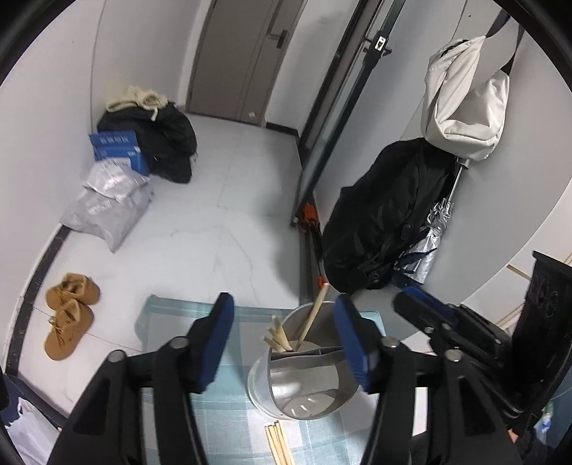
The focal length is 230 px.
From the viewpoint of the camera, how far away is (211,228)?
1031 millimetres

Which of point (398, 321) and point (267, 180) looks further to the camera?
point (267, 180)

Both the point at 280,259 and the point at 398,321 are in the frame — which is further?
the point at 280,259

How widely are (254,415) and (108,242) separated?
0.84 m

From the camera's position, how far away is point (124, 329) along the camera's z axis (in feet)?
1.88

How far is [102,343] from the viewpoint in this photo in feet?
1.64

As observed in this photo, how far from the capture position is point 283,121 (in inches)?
86.46

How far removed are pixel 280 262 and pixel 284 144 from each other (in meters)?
1.41

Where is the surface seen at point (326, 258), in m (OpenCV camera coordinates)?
(0.115, 0.074, 0.636)

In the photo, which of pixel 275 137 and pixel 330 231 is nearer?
pixel 330 231

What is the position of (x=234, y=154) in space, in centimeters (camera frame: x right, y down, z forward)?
(-38.7, -59.0, 160.4)

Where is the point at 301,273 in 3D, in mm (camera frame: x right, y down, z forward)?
(72, 182, 1007)

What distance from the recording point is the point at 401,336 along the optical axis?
1.605 feet

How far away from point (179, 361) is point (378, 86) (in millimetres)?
1051

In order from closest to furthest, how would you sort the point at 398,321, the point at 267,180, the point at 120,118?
the point at 398,321 < the point at 120,118 < the point at 267,180

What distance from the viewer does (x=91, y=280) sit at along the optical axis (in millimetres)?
622

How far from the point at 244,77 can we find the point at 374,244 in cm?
214.5

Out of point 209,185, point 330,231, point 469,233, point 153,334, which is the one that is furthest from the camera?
point 209,185

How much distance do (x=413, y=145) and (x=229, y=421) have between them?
2.047ft

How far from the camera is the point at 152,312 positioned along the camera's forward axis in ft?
0.97

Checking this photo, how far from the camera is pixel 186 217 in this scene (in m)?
1.03

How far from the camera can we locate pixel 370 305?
65.1cm

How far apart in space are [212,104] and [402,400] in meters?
2.53
